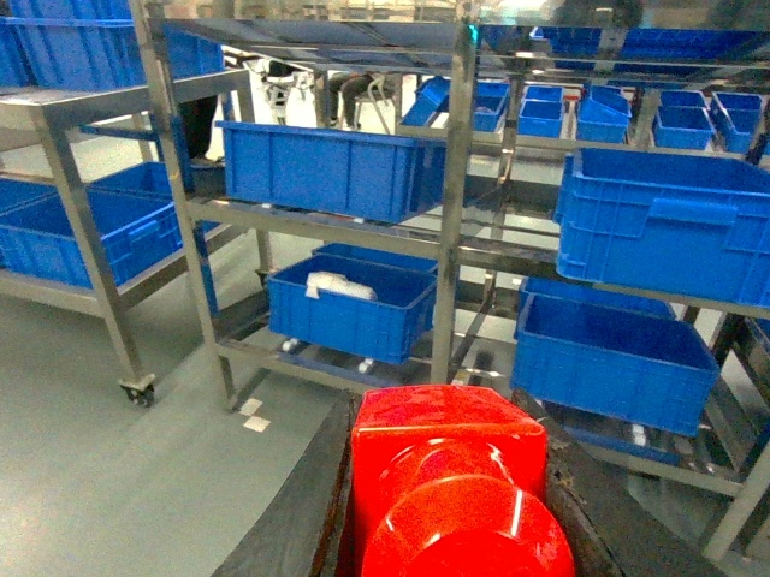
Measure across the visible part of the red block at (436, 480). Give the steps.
Physical size: about 3.2 cm
Opposite edges: (354, 480), (544, 480)
Size in the image = 544 - 354 = 190 px
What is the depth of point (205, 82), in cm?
151.2
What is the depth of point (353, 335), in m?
1.302
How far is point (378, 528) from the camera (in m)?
0.069
